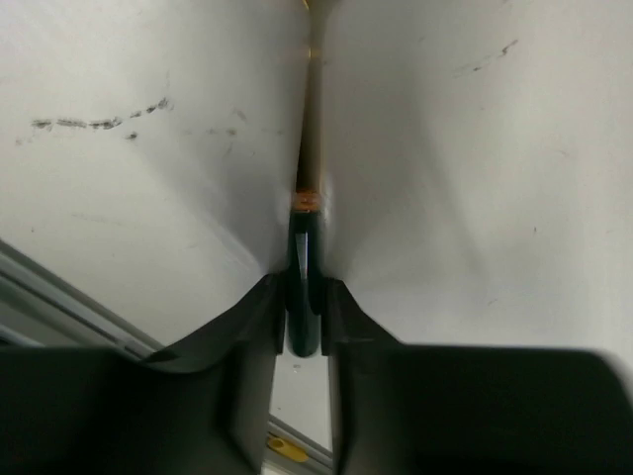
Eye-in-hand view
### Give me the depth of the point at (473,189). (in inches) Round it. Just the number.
5

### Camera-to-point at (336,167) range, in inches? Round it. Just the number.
4

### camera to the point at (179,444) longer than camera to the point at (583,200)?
No

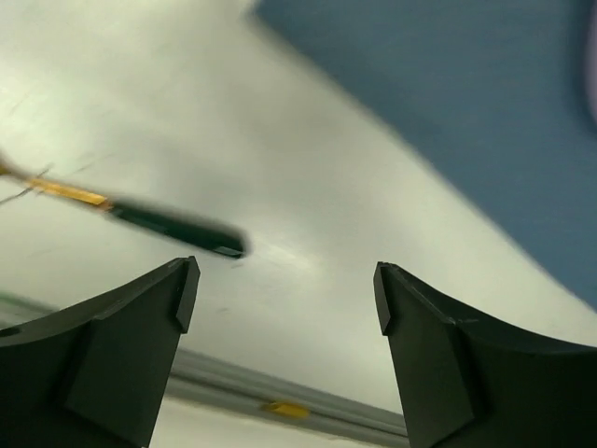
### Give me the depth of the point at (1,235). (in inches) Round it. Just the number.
8

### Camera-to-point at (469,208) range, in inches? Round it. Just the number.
10

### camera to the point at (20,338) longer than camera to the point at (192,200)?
No

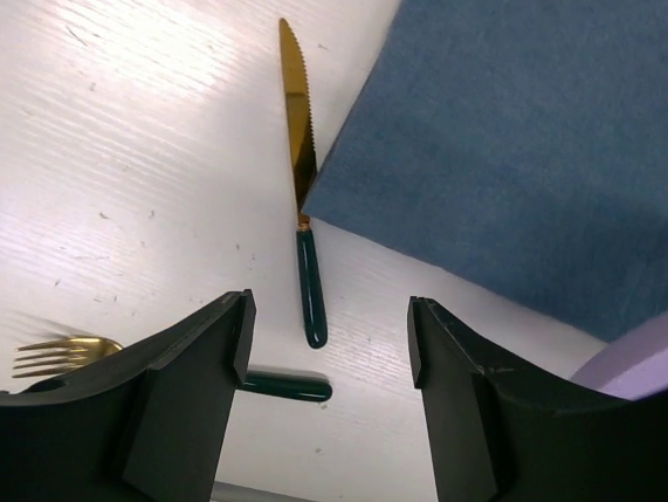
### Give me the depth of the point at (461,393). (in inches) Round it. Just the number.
3

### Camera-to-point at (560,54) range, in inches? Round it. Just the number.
11

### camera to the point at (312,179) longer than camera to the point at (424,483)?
No

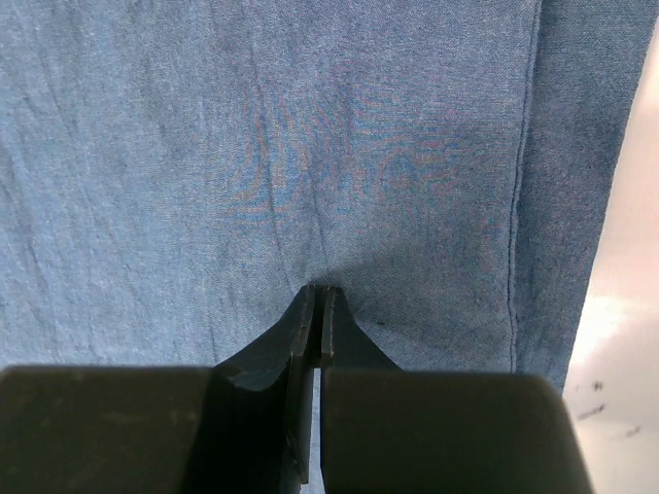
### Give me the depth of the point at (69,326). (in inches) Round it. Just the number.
7

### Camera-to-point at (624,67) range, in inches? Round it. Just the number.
4

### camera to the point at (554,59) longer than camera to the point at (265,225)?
No

